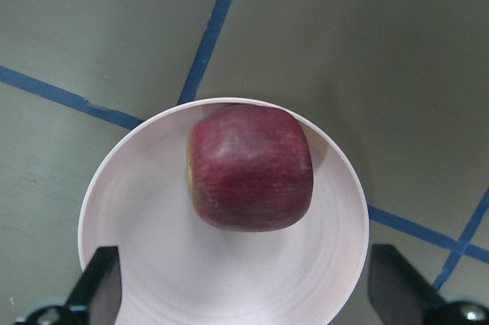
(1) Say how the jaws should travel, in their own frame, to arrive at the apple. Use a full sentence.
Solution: The hand-frame displacement from the fingertips to the apple is 0.7 centimeters right, 2.0 centimeters up and 6.2 centimeters forward.
